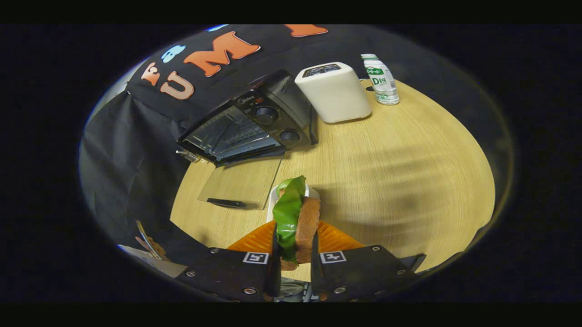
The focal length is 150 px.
Q: is the black toaster oven at x=254, y=120 behind the wooden table at x=400, y=172 depth-wise
True or false?
A: True
Q: Work out how far pixel x=343, y=68 is from the wooden table at x=400, y=172. Tell me briefly.
A: My estimate is 0.239 meters.
Q: What depth does the camera see the small bottle at x=381, y=79 at? Tell me briefly.
A: Approximately 0.236 meters.
Q: What is the distance between the camera and the white toaster at x=334, y=92? Tell me briefly.
A: Estimated at 0.254 meters.
Q: Along the viewing direction, how far away is the sandwich at x=298, y=218? Tell me briefly.
A: It's about 0.114 meters away.
Q: Does pixel x=283, y=167 sit beyond the 0.5 meters mark from the camera? True or false?
A: False
Q: What depth would a depth sensor at the camera report for pixel x=343, y=68? Tell me briefly.
A: Estimated at 0.205 meters.
Q: Depth-wise, which is further back, pixel x=396, y=165 or pixel x=346, y=128? Tell me briefly.
A: I'd go with pixel x=346, y=128.
